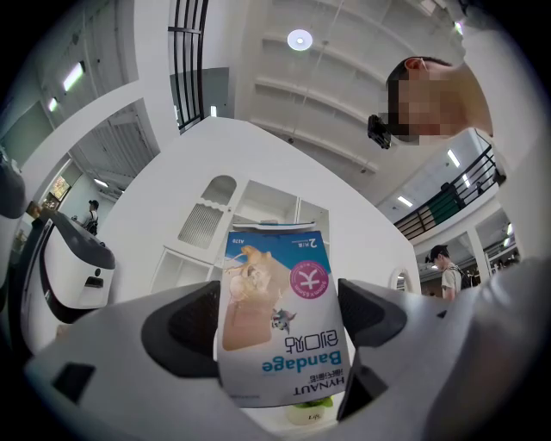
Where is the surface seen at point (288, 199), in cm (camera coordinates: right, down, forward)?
(8.3, -15.6, 101.6)

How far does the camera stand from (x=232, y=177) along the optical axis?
2.859 ft

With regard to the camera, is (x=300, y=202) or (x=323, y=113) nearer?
(x=300, y=202)

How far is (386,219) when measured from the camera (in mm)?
1610

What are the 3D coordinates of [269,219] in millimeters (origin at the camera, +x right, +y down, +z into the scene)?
(-71, 1, 1093)

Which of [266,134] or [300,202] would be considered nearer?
[300,202]

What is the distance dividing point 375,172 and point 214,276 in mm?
6462

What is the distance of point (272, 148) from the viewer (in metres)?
1.696

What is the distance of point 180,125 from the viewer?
154.2 cm

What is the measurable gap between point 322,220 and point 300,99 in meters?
4.455

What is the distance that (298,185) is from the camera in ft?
4.643

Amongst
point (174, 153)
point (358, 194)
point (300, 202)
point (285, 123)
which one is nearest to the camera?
point (300, 202)

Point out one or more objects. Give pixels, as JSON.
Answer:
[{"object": "small blue-and-white bandage box", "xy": [277, 318]}]

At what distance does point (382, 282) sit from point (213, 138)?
9.062 ft

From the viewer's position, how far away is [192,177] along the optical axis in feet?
3.687

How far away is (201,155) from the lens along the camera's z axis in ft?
4.307

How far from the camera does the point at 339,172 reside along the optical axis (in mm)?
5031

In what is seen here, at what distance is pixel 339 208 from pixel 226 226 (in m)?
1.227
